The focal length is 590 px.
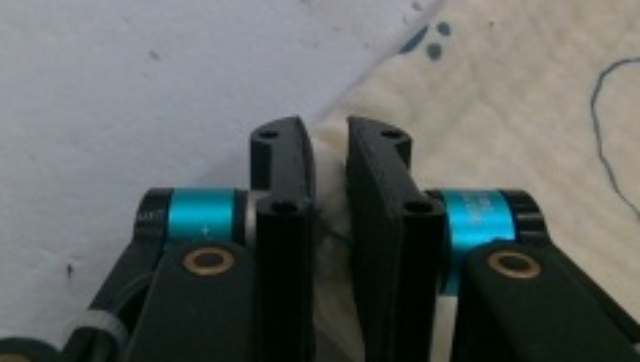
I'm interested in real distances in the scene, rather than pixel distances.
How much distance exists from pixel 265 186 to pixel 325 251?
0.01 metres

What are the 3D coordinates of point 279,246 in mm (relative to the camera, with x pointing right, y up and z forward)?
(-5, -8, 76)

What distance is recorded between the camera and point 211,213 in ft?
0.26

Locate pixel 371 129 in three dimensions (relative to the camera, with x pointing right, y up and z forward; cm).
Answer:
(0.8, 0.9, 9.7)

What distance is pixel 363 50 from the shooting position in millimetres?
134

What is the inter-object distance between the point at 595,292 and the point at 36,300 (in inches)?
3.32

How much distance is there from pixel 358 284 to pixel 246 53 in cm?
6.0

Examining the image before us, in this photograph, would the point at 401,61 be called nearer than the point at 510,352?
No

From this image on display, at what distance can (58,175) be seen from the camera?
0.11 metres

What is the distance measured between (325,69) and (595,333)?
83mm

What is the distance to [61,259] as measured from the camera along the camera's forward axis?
0.333 ft

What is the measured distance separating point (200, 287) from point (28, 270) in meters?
0.05

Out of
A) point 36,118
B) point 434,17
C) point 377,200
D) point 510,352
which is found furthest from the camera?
point 434,17

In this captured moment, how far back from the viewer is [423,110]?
11.6cm

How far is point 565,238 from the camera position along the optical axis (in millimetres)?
107

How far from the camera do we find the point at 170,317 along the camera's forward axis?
0.06 metres

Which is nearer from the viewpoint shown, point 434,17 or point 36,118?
point 36,118

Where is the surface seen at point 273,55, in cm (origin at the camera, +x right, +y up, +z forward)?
(-1.0, 2.8, 12.9)

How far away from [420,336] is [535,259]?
0.71 inches

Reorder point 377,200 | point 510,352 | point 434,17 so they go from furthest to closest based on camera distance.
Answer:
point 434,17, point 377,200, point 510,352

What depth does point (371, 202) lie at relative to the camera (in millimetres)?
85

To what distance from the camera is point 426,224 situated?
7.6 centimetres

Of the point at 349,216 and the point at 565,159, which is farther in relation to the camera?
the point at 565,159
